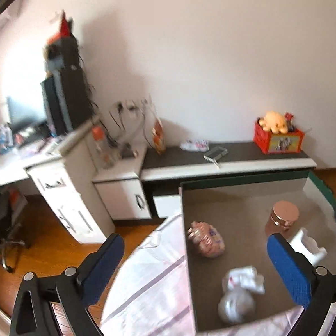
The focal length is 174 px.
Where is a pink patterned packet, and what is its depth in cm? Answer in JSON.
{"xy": [207, 243], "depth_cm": 21.6}
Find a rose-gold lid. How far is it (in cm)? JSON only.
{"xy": [284, 216], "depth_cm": 22.7}
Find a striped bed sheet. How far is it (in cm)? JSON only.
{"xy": [154, 283], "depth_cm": 21.0}
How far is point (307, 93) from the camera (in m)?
1.011
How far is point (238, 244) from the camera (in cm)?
25.3
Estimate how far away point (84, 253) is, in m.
0.956
